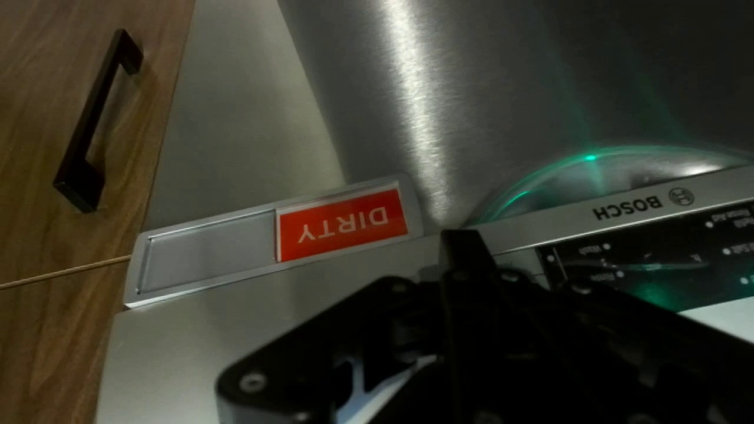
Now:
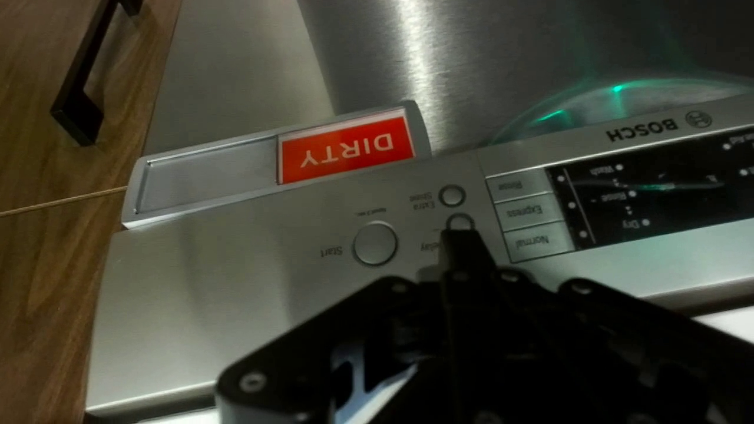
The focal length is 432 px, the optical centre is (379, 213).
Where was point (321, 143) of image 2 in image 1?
[318, 217]
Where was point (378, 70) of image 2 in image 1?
[372, 138]
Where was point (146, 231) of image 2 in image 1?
[148, 311]
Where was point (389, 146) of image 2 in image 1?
[383, 220]
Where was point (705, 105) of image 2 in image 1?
[684, 181]
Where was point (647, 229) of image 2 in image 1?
hidden
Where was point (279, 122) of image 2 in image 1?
[278, 195]
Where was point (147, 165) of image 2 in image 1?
[148, 240]
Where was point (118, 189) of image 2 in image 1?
[121, 259]
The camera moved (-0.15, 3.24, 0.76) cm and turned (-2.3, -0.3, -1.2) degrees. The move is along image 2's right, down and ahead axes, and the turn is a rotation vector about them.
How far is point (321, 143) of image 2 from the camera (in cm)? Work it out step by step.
Match in image 1: (318, 217)
Lens distortion: small
Without the rotation = (318, 217) rotated by (2.3, 0.3, 1.2) degrees = (320, 198)
Parallax in y = 198 - 143 = 55 px
Pixels from centre = 198 - 213 = -15 px
Depth = (focal length · move down - pixels from centre · move ahead) / parallax = (432 · 3.24 - (-15) · 0.76) / 55 = (1399.68 - (-11.4)) / 55 = 1411.08 / 55 = 25.7 cm
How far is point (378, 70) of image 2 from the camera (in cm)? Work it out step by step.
Match in image 1: (372, 138)
Lens distortion: small
Without the rotation = (372, 138) rotated by (2.3, 0.3, 1.2) degrees = (376, 120)
Parallax in y = 120 - 70 = 50 px
Pixels from centre = 120 - 213 = -93 px
Depth = (focal length · move down - pixels from centre · move ahead) / parallax = (432 · 3.24 - (-93) · 0.76) / 50 = (1399.68 - (-70.68)) / 50 = 1470.36 / 50 = 29.4 cm
